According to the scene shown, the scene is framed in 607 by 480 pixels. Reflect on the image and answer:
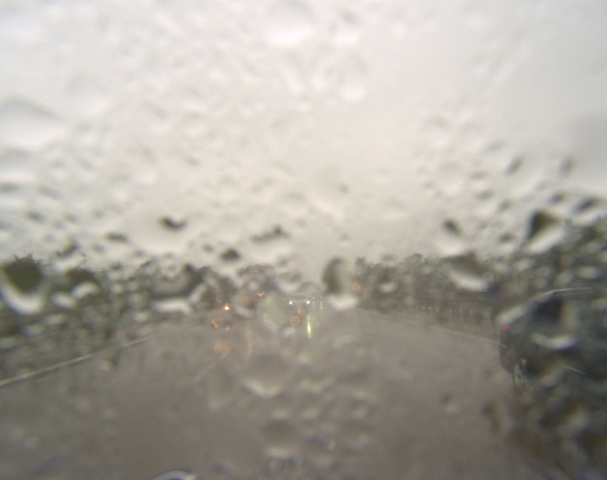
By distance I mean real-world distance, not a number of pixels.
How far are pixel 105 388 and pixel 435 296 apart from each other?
62.9 ft

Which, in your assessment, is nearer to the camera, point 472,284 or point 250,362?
point 250,362

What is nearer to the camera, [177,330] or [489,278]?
[177,330]

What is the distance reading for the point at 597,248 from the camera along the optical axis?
38.1 m

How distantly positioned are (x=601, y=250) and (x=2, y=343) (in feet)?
147

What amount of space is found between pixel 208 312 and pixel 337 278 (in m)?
35.9

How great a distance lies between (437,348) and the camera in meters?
8.91

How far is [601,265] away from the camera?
3681 centimetres

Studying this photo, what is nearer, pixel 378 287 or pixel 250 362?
pixel 250 362

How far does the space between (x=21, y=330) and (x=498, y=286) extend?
5512 cm

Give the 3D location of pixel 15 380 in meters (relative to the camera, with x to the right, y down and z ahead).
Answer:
(-6.31, 3.07, 7.94)

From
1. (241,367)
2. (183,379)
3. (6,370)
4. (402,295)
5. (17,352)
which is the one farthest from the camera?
(402,295)

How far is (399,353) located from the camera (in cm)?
981

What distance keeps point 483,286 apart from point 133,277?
4834 cm

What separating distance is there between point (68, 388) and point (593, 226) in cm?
4506

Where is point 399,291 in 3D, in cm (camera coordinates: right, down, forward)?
(851, 485, 3526)

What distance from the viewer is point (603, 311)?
564cm

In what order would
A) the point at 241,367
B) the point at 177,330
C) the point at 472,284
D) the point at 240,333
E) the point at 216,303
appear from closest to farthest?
the point at 241,367
the point at 240,333
the point at 177,330
the point at 216,303
the point at 472,284

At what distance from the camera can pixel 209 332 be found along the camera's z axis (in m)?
16.5

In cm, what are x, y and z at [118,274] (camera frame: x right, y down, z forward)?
(-1600, 309, 3299)

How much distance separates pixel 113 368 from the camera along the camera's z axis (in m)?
8.90

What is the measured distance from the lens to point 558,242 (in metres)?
45.2

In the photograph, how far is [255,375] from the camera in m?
7.31
